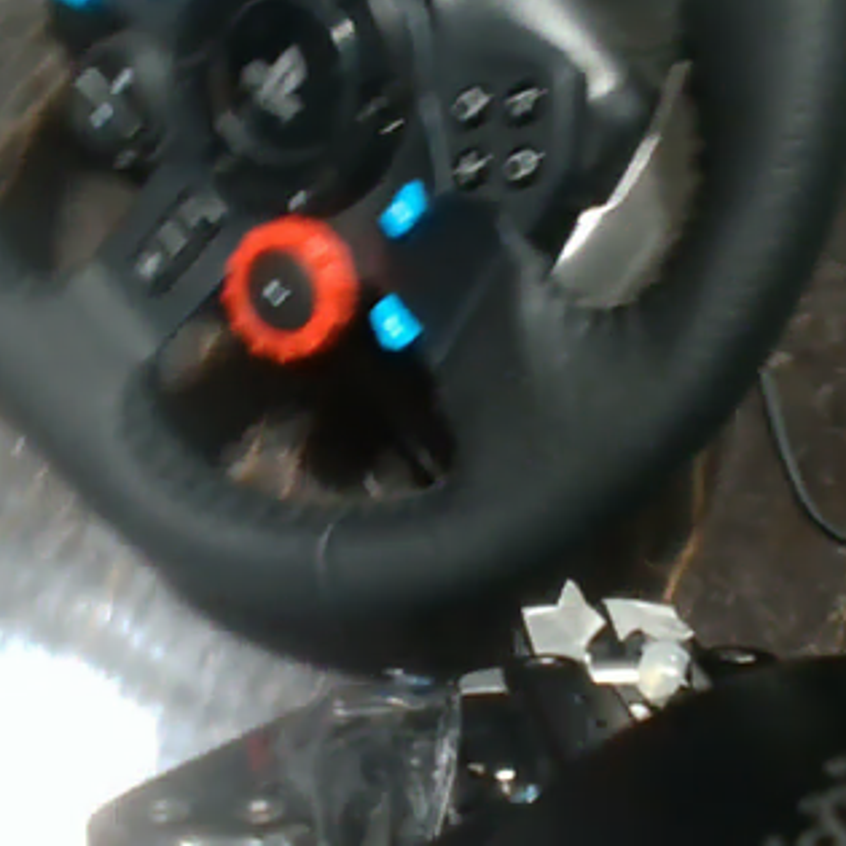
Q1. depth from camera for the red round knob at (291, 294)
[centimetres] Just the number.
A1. 31.2

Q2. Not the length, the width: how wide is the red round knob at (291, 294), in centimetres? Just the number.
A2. 3.8

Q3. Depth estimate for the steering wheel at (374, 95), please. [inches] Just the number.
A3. 11.8

